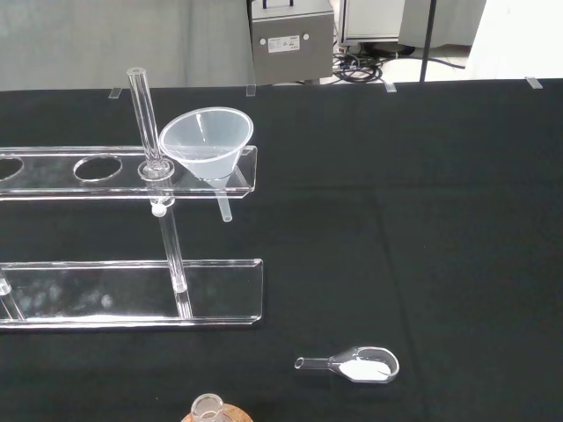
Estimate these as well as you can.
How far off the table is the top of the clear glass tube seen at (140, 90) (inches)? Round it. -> Roughly 11 inches
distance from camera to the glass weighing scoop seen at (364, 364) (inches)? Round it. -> Roughly 22 inches
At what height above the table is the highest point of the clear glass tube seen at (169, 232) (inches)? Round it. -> Roughly 5 inches
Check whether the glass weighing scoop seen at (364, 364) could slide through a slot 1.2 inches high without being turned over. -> Yes
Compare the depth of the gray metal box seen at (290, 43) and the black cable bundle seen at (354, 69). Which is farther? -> The black cable bundle
